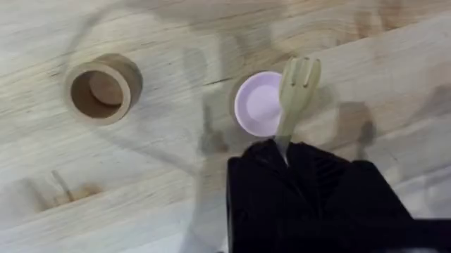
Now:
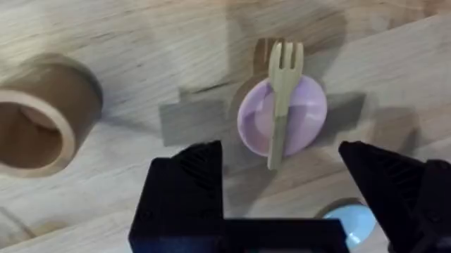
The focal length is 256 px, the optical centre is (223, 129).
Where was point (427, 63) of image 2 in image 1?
[368, 70]
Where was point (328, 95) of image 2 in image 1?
hidden
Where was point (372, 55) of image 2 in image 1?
[327, 63]
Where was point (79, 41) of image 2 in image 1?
[133, 46]
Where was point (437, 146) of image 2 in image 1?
[387, 137]
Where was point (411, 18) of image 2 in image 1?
[351, 39]
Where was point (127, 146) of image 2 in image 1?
[155, 123]
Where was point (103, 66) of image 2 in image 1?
[146, 63]
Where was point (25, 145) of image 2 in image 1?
[93, 107]
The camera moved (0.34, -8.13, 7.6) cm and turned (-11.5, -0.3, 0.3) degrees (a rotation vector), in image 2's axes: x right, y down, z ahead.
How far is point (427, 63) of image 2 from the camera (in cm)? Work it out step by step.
Same point in image 1: (368, 70)
Lens distortion: small
With the camera's turn undone = (368, 70) rotated by (11.5, 0.3, -0.3) degrees = (380, 11)
Disparity in y = 11 − 63 = -52 px
Pixels from centre = 11 − 129 = -118 px
Depth = (focal length × move down − pixels from centre × move ahead) / disparity = (256 × (-8.13) − (-118) × 7.6) / (-52) = (-2081.28 − (-896.8)) / (-52) = -1184.48 / (-52) = 22.8 cm
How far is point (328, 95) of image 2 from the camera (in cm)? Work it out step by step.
Same point in image 1: hidden, so can't triangulate
Estimated depth ≈ 22.9 cm
